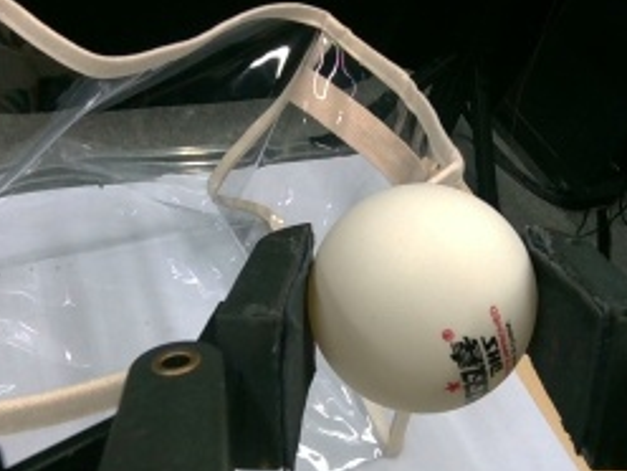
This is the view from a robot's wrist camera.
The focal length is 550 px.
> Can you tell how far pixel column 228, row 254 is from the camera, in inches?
16.5in
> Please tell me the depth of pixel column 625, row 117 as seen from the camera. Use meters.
1.316m
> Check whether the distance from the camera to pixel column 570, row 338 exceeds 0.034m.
Yes
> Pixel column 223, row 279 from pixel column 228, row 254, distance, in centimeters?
2.4cm
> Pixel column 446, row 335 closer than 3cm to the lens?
No
